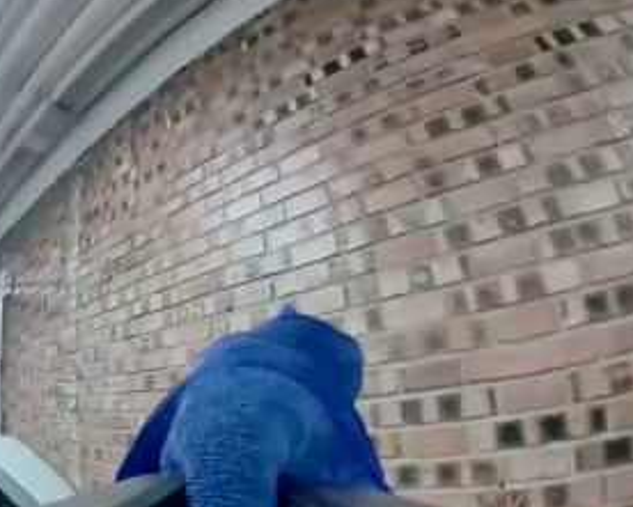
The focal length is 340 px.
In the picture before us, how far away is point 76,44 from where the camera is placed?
117.5 cm

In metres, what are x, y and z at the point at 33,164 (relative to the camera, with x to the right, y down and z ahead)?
(-1.906, -0.706, 1.874)

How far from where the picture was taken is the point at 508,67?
0.72 meters

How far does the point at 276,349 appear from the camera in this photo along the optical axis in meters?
0.12

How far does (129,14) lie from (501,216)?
143.7 cm

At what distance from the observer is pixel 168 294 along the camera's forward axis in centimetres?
97.0

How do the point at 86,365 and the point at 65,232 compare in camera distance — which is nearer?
the point at 86,365

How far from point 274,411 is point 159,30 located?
76.34 inches

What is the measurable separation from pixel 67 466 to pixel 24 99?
1.74 metres

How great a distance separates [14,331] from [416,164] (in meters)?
2.15

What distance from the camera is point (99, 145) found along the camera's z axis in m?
1.43

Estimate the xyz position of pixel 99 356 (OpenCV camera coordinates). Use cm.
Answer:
(-77.8, 36.8, 104.7)

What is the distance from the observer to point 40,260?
146.7 centimetres

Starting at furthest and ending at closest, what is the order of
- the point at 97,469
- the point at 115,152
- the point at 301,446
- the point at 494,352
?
the point at 115,152 → the point at 97,469 → the point at 494,352 → the point at 301,446

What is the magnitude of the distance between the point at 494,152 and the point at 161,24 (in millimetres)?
1606

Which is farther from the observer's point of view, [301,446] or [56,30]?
[56,30]

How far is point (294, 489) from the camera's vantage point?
0.09 m

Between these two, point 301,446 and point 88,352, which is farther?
point 88,352

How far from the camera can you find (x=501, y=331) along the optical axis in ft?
1.99

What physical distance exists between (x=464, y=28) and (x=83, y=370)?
5.345 feet

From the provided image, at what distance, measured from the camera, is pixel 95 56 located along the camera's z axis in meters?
1.21

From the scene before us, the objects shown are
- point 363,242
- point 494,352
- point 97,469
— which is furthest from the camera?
point 97,469

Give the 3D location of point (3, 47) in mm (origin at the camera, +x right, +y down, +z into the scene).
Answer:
(-1545, -1196, 1239)
